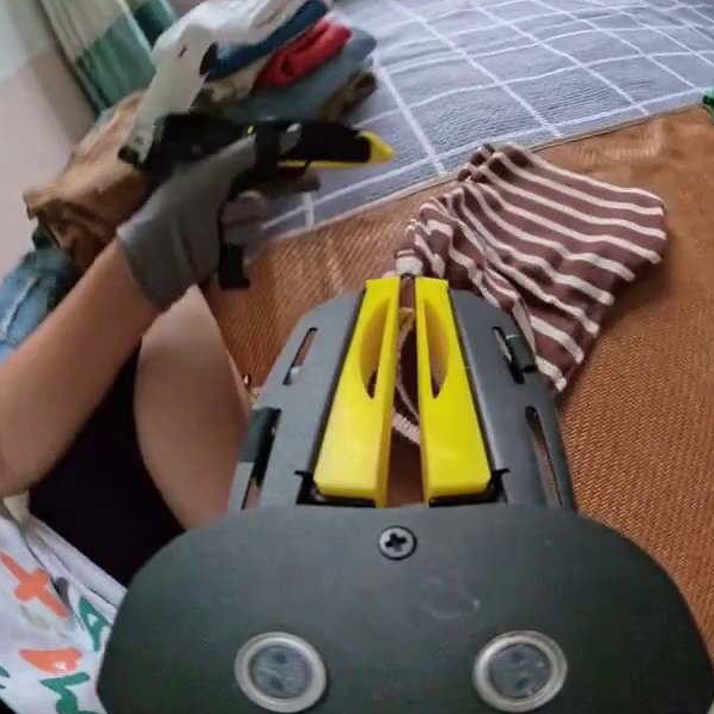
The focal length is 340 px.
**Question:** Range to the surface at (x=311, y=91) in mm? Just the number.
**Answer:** 485

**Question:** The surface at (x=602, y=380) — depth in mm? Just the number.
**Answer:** 277

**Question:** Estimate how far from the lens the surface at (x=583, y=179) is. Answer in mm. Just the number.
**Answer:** 349

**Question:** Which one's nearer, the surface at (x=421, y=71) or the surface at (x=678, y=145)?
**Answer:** surface at (x=678, y=145)

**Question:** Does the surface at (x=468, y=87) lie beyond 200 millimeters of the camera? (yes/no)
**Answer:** yes

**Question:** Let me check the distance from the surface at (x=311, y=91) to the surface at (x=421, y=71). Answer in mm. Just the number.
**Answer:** 289

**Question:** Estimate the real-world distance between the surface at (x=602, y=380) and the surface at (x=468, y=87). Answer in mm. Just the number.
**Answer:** 600

